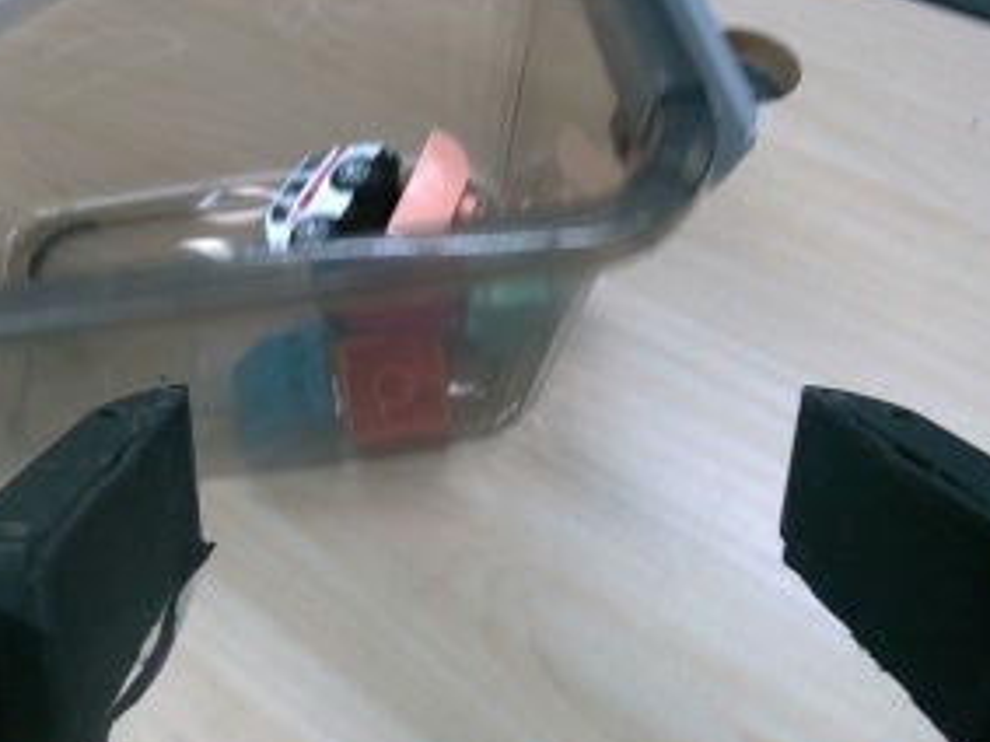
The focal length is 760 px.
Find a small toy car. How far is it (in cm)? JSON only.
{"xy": [337, 197], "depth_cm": 25.0}
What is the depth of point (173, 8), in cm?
36.5
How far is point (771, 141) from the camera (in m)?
0.320
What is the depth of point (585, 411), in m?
0.263
